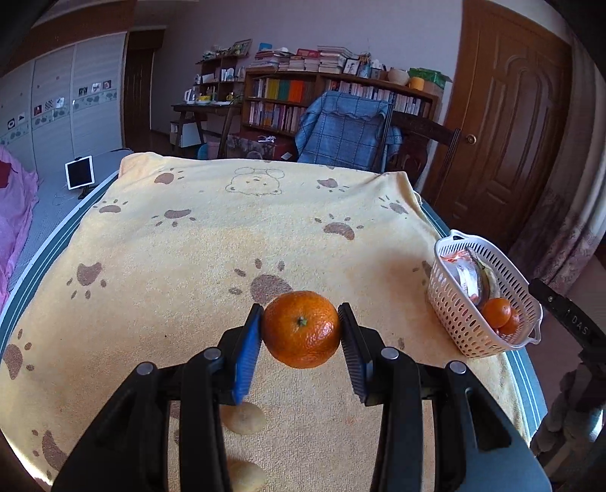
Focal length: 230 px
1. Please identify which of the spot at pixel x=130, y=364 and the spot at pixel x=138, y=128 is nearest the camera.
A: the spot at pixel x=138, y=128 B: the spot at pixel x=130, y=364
B
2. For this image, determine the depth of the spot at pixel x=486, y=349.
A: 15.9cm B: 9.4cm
A
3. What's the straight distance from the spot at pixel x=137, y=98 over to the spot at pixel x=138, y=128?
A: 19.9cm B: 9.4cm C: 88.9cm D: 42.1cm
C
